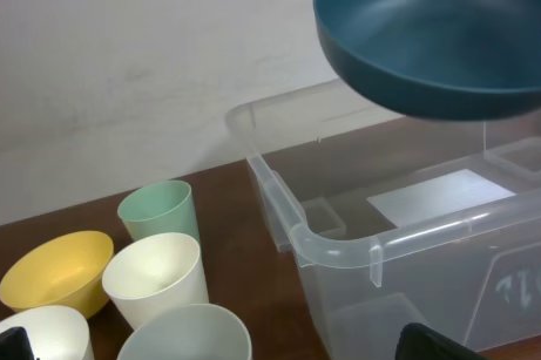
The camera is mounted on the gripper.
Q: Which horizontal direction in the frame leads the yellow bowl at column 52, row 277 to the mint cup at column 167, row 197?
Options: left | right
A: right
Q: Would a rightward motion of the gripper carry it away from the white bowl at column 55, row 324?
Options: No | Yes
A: Yes
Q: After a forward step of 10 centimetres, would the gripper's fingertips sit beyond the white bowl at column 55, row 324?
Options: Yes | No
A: No
